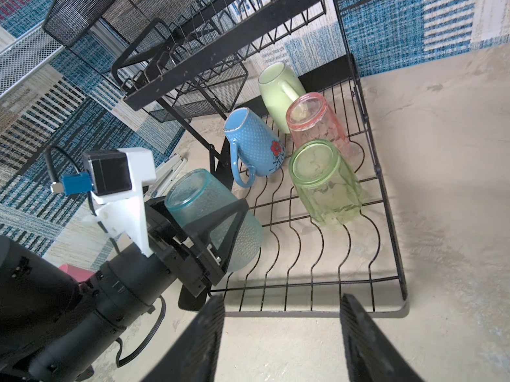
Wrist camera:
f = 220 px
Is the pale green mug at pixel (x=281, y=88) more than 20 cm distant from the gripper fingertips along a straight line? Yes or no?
yes

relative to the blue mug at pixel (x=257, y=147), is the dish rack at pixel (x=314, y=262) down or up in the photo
down

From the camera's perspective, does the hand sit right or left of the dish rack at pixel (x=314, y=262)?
left

